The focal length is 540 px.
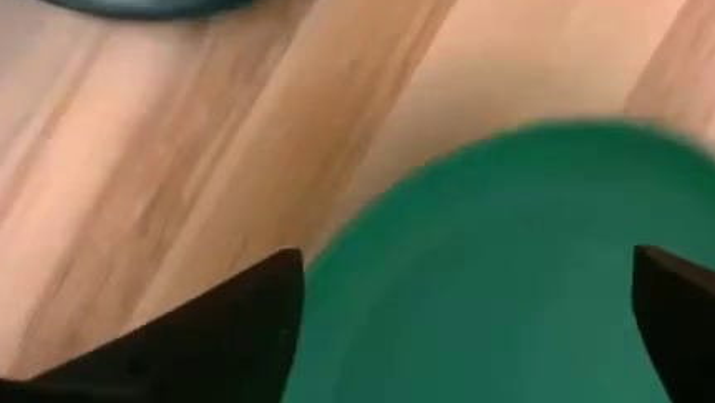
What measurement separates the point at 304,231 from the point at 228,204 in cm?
3.1

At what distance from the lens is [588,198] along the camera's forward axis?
0.749ft

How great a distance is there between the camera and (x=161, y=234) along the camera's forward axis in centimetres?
21.1

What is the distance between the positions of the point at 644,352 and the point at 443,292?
115 millimetres

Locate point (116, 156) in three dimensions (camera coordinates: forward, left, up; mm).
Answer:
(198, 84, 16)

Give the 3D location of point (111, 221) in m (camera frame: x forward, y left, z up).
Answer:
(0.206, 0.088, -0.007)

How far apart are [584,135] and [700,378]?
15.3 centimetres

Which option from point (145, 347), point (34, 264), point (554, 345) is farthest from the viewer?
point (554, 345)

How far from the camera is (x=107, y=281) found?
0.698 ft

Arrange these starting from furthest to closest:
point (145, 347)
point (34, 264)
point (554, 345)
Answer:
1. point (554, 345)
2. point (34, 264)
3. point (145, 347)

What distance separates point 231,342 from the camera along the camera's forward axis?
77 millimetres

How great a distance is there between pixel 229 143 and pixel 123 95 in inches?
1.51

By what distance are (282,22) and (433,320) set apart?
0.14 m

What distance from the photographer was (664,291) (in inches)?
3.46

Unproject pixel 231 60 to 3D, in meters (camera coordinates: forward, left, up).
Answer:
(0.195, 0.044, 0.050)

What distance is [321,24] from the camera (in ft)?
0.66

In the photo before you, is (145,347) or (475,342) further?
(475,342)

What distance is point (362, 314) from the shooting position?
222mm

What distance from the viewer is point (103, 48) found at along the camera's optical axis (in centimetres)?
18.8

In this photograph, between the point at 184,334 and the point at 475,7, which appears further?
the point at 475,7

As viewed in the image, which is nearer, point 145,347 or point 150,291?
point 145,347

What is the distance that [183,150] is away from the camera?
202 millimetres
